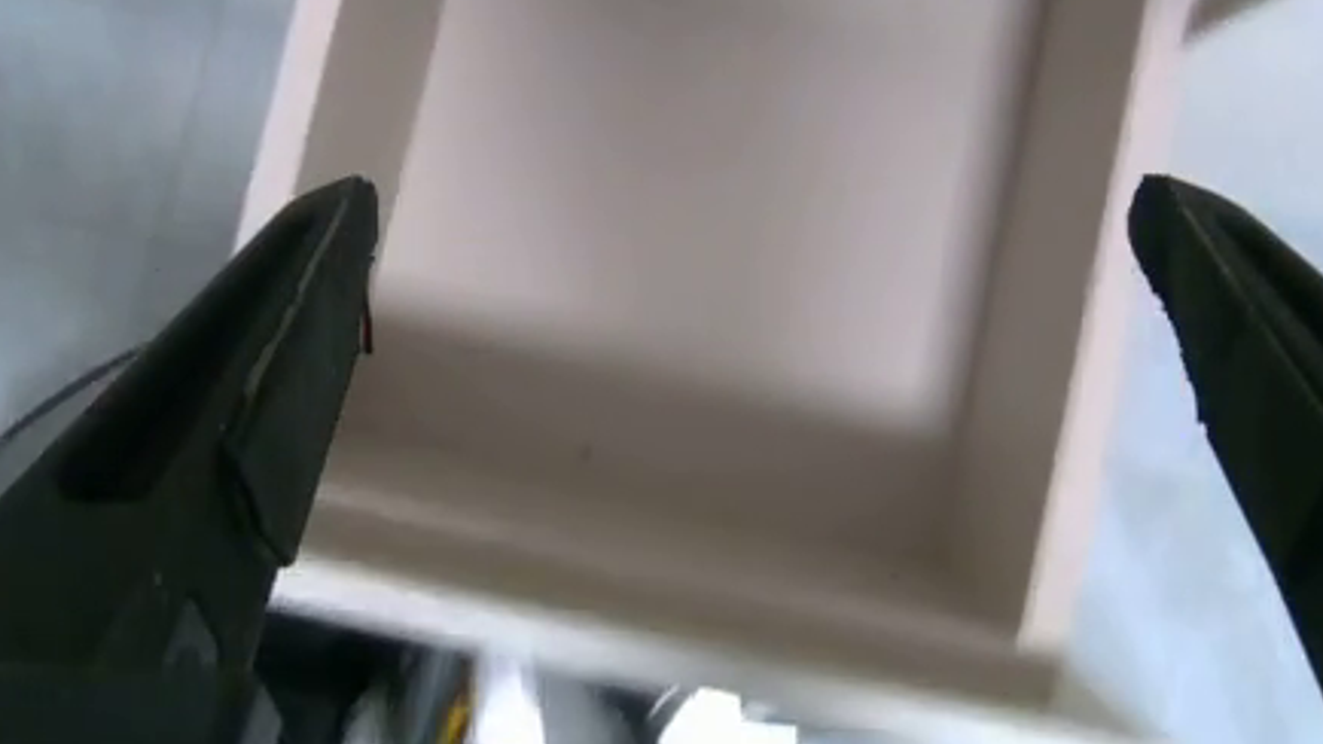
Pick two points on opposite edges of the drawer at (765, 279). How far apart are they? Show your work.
Physical span: about 35.1 cm
Edges: (255, 173), (1120, 353)
Apparent span = sqrt((1120 - 255)^2 + (353 - 173)^2) = 884 px
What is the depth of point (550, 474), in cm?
52.6
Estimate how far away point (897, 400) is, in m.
0.538
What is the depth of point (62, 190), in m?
0.894
